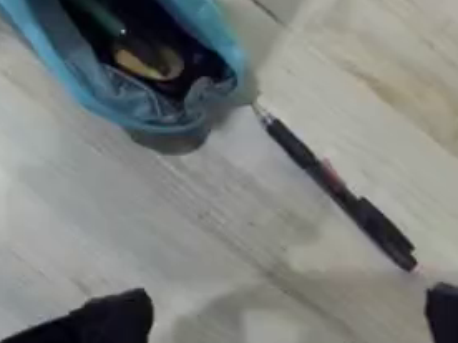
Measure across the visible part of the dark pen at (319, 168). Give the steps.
True size ≈ 14.4 cm
Endpoints: (254, 103), (416, 265)
Size in pixels = sqrt((416 - 254)^2 + (265 - 103)^2) = 229 px
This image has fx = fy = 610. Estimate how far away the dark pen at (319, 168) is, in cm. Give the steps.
Distance = focal length * true size / size in pixels = 610 * 14.4 / 229 = 38.4 cm
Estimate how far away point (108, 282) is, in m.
0.380
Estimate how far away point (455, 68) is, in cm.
39.0
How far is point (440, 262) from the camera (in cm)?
38.9
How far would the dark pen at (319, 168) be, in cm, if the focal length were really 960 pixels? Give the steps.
Distance = focal length * true size / size in pixels = 960 * 14.4 / 229 = 60.4 cm
